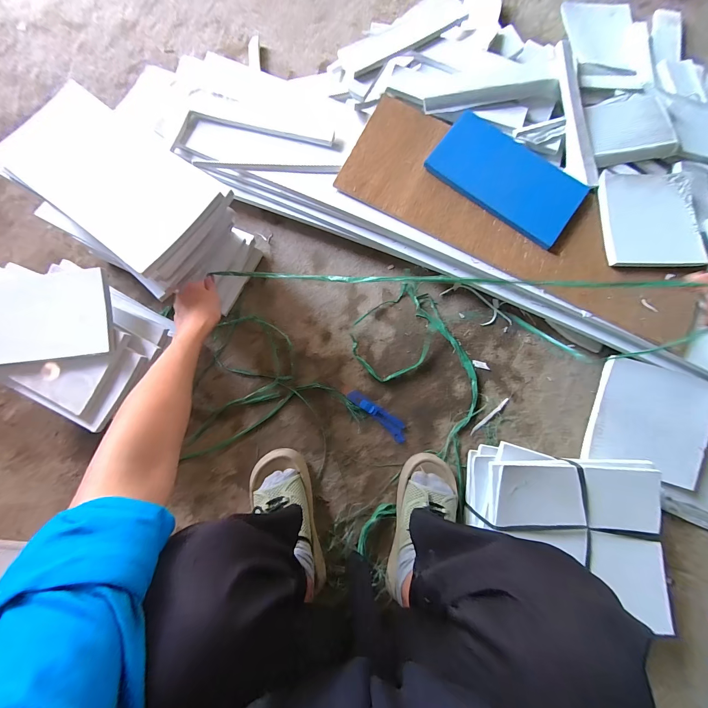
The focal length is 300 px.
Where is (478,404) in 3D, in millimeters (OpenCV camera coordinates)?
(244, 99, 598)

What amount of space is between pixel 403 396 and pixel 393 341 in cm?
11.3

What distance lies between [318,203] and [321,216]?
0.02m

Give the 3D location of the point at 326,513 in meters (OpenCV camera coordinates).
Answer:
(-0.051, 0.289, 0.551)

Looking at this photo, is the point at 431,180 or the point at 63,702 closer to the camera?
the point at 63,702

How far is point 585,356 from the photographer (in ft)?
2.02

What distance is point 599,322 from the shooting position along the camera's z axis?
558 mm

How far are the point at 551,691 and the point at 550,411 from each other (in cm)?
50.6

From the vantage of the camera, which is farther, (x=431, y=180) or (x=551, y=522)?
(x=431, y=180)

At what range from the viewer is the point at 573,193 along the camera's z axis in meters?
0.58

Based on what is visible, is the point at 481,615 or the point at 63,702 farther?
the point at 481,615

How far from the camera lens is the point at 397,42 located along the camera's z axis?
24.73 inches

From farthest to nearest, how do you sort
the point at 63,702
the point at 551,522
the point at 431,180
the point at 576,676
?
the point at 431,180
the point at 551,522
the point at 576,676
the point at 63,702

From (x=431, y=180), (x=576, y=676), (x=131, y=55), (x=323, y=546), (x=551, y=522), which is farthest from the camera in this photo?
(x=131, y=55)

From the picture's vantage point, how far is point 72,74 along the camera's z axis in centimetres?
71.7

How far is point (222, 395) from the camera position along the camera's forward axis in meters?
0.58

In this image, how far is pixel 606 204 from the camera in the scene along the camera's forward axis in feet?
1.90

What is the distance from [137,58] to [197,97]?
0.32 m

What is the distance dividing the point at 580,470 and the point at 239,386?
61.2cm

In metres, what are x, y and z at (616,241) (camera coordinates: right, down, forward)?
(0.486, -0.209, 0.563)

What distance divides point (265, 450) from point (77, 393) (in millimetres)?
294

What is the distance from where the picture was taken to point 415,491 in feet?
1.73

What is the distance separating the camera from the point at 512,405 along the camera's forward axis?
0.60 m
